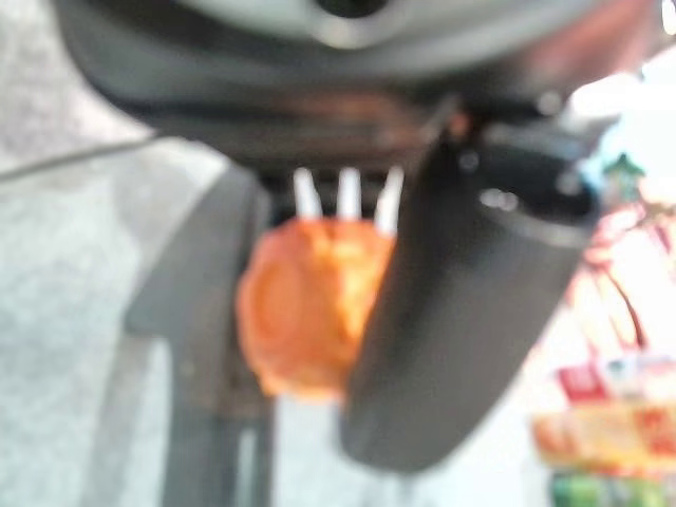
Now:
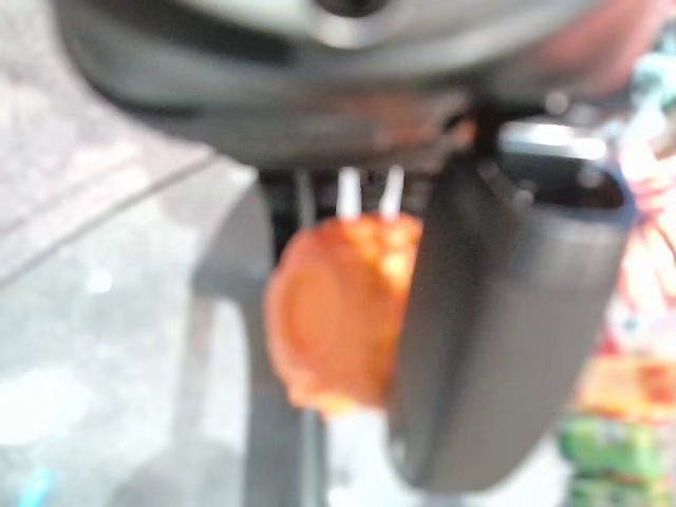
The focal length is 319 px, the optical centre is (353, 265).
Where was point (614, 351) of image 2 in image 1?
[605, 395]
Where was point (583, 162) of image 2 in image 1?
moved
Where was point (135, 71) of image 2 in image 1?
on the gripper
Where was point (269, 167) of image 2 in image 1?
on the gripper
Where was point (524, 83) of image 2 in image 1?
on the gripper
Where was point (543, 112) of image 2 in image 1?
on the gripper
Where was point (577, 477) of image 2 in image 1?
out of view
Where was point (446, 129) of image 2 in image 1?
on the gripper
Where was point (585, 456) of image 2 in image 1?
out of view
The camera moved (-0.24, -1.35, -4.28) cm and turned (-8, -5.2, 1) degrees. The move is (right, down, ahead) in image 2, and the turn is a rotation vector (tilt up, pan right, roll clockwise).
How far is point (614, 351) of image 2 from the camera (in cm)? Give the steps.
Same point in image 1: (605, 395)
Lens distortion: small
Without the rotation = (605, 395) rotated by (8, 5.2, -1) degrees = (644, 349)
Shift in x = 644 − 614 = 30 px
Pixels from centre = 644 − 353 = 291 px
Depth = (focal length × move right − pixels from centre × move ahead) ÷ shift = (319 × (-0.24) − 291 × (-4.28)) ÷ 30 = (-76.56 − (-1245.48)) ÷ 30 = 1168.92 ÷ 30 = 39.0 cm
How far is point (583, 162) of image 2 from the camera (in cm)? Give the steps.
Same point in image 1: it moved, so can't triangulate
Estimated depth ≈ 4.3 cm
